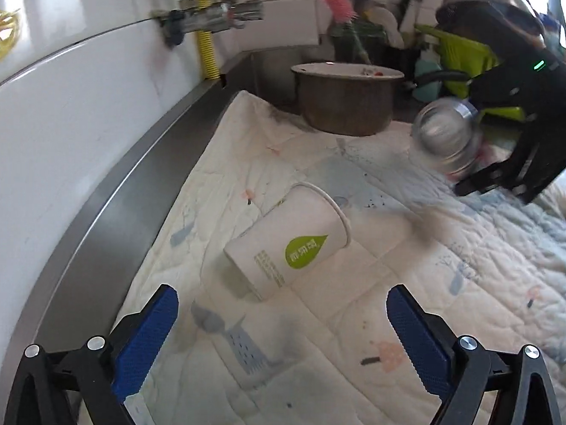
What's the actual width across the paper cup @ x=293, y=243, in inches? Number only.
2.1
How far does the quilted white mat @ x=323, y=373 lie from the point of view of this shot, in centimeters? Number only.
16.2
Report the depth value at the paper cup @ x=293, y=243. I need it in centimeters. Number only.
18.5
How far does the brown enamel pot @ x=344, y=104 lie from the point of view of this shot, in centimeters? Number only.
35.1
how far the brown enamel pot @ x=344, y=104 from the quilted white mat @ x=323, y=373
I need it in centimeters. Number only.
33.7
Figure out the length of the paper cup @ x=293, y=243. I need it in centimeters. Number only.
8.5
